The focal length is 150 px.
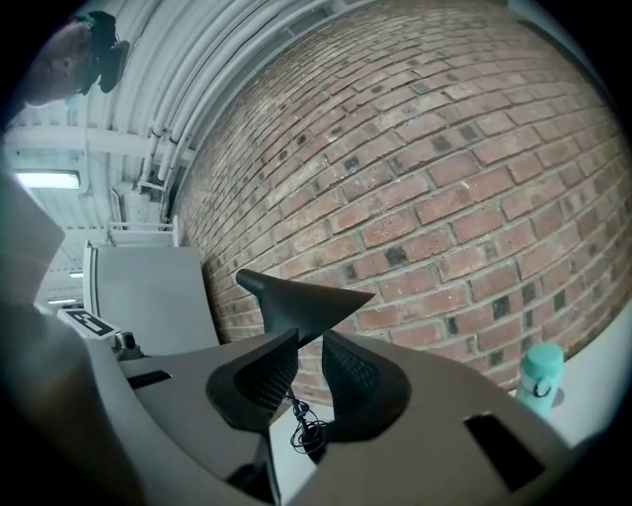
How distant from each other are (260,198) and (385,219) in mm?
414

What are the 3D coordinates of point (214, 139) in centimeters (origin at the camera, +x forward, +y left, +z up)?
(76.4, 69.3, 78.2)

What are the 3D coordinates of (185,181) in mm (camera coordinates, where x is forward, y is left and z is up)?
(1124, 1301, 720)

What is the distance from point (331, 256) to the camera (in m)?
0.36

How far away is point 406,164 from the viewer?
0.26 metres

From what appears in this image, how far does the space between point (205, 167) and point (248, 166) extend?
59.5cm

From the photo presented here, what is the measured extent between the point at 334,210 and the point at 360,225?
7.6 cm

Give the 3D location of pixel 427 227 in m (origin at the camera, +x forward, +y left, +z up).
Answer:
(0.251, -0.218, 0.050)

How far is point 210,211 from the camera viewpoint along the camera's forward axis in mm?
713

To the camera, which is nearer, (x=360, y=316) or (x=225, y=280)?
(x=360, y=316)

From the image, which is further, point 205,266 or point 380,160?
point 205,266

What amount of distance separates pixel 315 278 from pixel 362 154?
328 mm

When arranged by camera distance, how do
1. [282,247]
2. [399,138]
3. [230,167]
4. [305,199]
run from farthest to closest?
[230,167], [282,247], [305,199], [399,138]

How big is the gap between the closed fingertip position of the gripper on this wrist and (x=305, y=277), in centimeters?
29.1

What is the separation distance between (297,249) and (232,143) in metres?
0.71

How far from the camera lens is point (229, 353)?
62 millimetres

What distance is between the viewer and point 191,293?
0.56 m

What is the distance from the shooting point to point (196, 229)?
0.85 m

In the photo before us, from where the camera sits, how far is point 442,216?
0.765 ft

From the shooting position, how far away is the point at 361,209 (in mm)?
318

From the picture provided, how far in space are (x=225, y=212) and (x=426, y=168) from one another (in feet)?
2.45

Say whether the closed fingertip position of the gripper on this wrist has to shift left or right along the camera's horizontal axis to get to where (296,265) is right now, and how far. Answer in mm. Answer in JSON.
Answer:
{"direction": "left", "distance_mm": 45}

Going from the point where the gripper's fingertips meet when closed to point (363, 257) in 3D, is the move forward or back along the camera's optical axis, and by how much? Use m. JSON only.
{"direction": "forward", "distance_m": 0.211}

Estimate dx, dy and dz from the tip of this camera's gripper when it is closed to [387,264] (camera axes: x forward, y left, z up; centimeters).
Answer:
(18.6, -15.7, 3.0)

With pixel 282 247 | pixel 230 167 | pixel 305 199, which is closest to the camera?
pixel 305 199

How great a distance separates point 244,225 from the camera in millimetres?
540

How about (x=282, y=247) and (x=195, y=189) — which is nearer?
(x=282, y=247)
